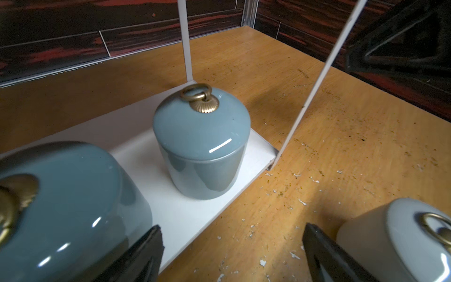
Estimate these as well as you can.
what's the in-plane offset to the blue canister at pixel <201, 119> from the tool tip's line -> left: 0.8 inches and up: 2.1 inches
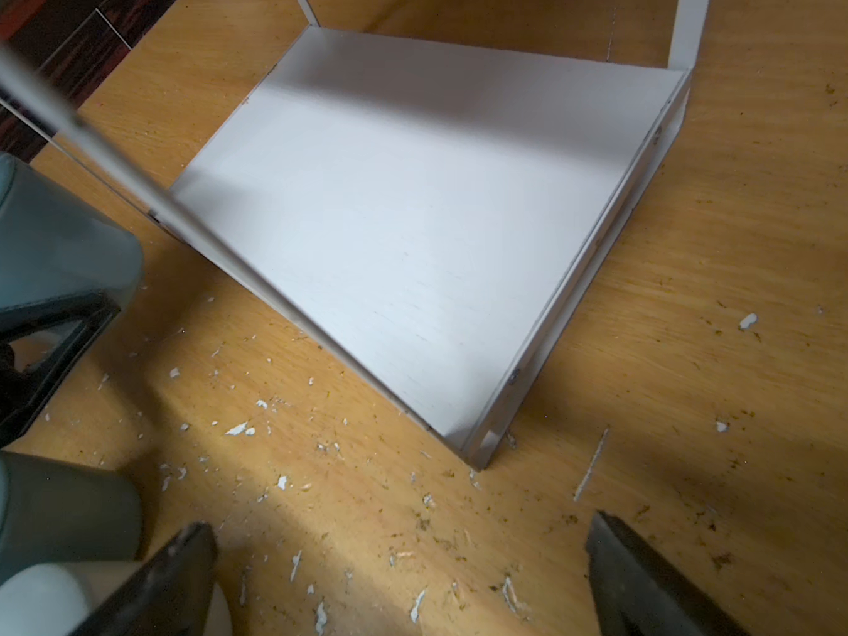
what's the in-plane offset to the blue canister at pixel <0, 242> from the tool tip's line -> left: 6.9 inches and up: 1.0 inches
